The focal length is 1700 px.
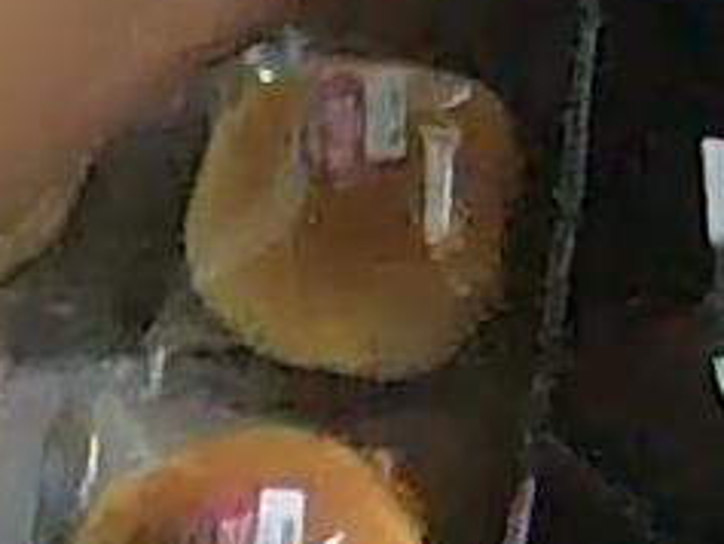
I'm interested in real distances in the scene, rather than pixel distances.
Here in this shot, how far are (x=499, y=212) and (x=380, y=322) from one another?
44mm

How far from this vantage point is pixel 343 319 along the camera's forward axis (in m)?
0.465

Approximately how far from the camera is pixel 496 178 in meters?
0.463

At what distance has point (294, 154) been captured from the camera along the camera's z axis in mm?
464

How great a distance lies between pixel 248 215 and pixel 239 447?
63 mm

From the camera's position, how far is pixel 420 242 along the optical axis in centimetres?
46.4

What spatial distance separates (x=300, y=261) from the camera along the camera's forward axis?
464 millimetres

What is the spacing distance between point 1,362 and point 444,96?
0.146 meters

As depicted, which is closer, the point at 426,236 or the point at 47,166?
the point at 47,166

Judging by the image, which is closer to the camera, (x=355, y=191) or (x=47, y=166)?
(x=47, y=166)

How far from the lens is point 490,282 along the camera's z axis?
0.464 m

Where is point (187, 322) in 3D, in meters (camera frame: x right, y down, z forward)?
(-0.047, 0.014, 0.467)

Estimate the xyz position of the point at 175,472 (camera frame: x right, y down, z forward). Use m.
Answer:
(-0.048, 0.052, 0.443)

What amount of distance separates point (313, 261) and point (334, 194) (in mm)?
19

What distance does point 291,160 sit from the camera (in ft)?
1.524

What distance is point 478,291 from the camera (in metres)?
0.464

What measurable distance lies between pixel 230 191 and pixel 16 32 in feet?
0.485

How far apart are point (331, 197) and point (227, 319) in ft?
0.144

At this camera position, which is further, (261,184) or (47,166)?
(261,184)

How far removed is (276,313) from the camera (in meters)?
0.465

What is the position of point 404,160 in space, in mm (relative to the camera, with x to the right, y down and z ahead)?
(12, -30, 464)
